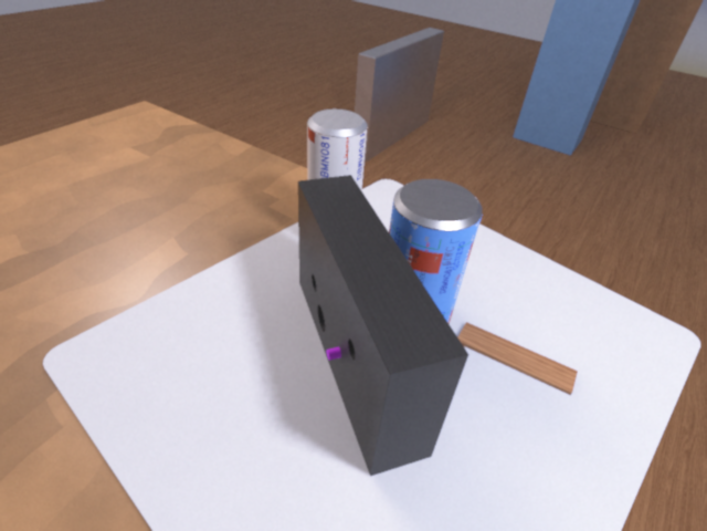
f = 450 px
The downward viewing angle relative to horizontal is 41°.
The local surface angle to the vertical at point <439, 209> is 90°.
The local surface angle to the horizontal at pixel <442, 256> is 90°.
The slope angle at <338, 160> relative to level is 90°.
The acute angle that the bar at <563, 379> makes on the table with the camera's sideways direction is 31°.
